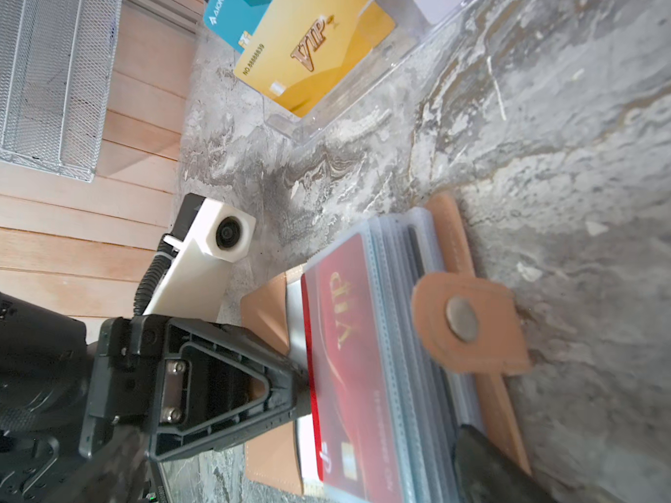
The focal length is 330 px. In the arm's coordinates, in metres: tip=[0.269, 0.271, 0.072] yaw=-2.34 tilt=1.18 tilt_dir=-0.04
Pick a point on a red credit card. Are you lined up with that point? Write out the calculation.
Red credit card: pixel (356, 453)
Spot straight below the gripper: (368, 432)
Gap right in the picture ≈ -0.008 m
Gap up in the picture ≈ -0.008 m
Picture right, in the arm's axes = (cos(yaw), sin(yaw)) = (cos(-2.34), sin(-2.34)) = (-0.696, -0.718)
Picture up, in the arm's axes = (-sin(yaw), cos(yaw)) = (0.718, -0.696)
Move = gap right × picture right + gap up × picture up = -0.008 × (-0.696, -0.718) + (-0.008) × (0.718, -0.696) = (0.000, 0.011) m
Target = tip + move = (0.269, 0.271) + (0.000, 0.011) = (0.269, 0.282) m
Distance to move = √(0.000² + 0.011²) = 0.011 m
Lined up (within 0.02 m)? 0.011 < 0.02, so yes
